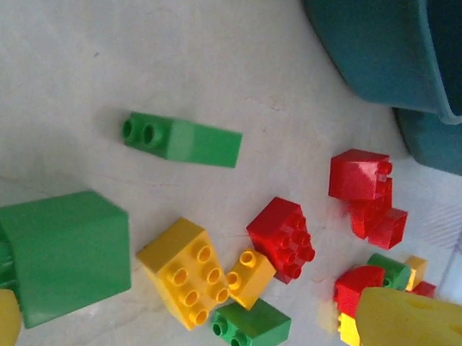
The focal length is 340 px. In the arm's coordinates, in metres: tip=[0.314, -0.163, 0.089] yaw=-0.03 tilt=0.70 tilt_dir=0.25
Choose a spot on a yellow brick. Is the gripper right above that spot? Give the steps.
Yellow brick: at (185, 273)
Spot straight below the gripper: (119, 255)
Offset right in the picture ≈ 0.037 m
Offset up in the picture ≈ -0.025 m
Picture right, in the arm's axes = (cos(yaw), sin(yaw)) = (cos(-0.03), sin(-0.03)) = (1.000, -0.030)
Picture up, in the arm's axes = (-sin(yaw), cos(yaw)) = (0.030, 1.000)
Move = offset right * picture right + offset up * picture up = 0.037 * (1.000, -0.030) + (-0.025) * (0.030, 1.000) = (0.036, -0.026) m
Goal = tip + move = (0.314, -0.163) + (0.036, -0.026) = (0.350, -0.189) m
Length of the move = sqrt(0.036^2 + (-0.026)^2) = 0.044 m
Lined up (within 0.02 m)? 0.044 >= 0.02, so no
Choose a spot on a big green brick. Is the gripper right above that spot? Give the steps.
Big green brick: at (64, 250)
Spot straight below the gripper: (119, 255)
Offset right in the picture ≈ -0.019 m
Offset up in the picture ≈ 0.008 m
Picture right, in the arm's axes = (cos(yaw), sin(yaw)) = (cos(-0.03), sin(-0.03)) = (1.000, -0.030)
Picture up, in the arm's axes = (-sin(yaw), cos(yaw)) = (0.030, 1.000)
Move = offset right * picture right + offset up * picture up = -0.019 * (1.000, -0.030) + 0.008 * (0.030, 1.000) = (-0.019, 0.009) m
Goal = tip + move = (0.314, -0.163) + (-0.019, 0.009) = (0.295, -0.154) m
Length of the move = sqrt((-0.019)^2 + 0.009^2) = 0.021 m
Lined up (within 0.02 m)? 0.021 >= 0.02, so no
